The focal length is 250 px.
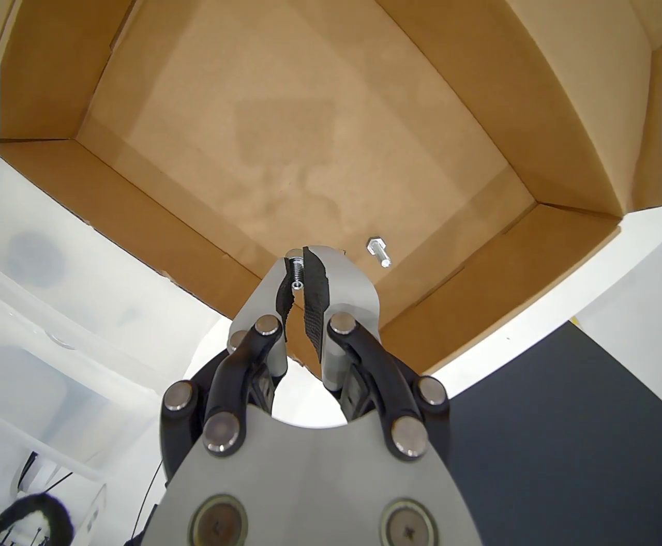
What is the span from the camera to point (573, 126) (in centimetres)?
11.1

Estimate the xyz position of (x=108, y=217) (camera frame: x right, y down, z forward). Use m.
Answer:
(-0.130, -0.028, 0.153)

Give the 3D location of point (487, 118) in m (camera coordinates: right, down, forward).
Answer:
(0.113, -0.096, 0.153)

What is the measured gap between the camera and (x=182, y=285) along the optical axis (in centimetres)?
15.7

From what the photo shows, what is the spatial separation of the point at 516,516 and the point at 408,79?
917 mm

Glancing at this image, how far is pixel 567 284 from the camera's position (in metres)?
0.216

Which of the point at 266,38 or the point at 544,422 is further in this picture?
the point at 544,422

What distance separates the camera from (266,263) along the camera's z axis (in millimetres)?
215

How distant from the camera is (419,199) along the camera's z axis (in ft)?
0.618

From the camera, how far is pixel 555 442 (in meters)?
0.559

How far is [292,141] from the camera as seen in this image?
176mm

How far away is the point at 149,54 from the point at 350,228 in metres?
0.182

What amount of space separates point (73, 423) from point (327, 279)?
0.371m

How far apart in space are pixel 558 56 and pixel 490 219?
11.4cm

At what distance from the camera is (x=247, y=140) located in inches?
6.96

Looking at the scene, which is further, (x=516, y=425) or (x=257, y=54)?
(x=516, y=425)

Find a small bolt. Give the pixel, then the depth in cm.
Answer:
[295,270], 12.6 cm

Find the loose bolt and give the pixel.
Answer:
(377, 252)
